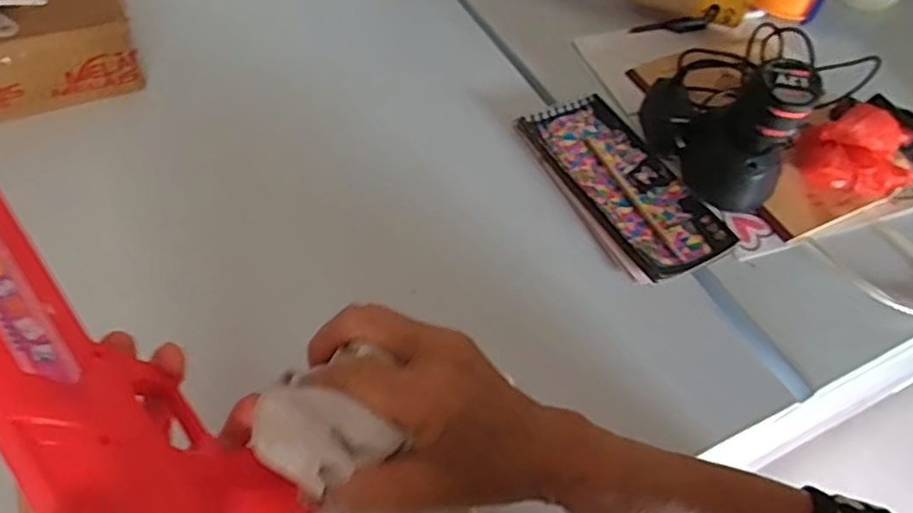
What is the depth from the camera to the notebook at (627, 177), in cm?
55.3
